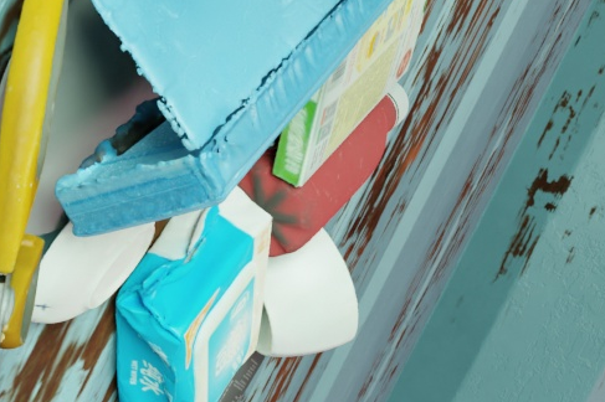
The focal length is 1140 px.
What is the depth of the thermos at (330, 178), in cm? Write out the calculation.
Opposite edges: (239, 187), (407, 101)
Actual size across the view ~ 14.4 cm
Size in the image = sqrt((407 - 239)**2 + (187 - 101)**2) = 189 px
Depth = focal length * actual size / size in the image = 1140 * 14.4 / 189 = 86.9 cm
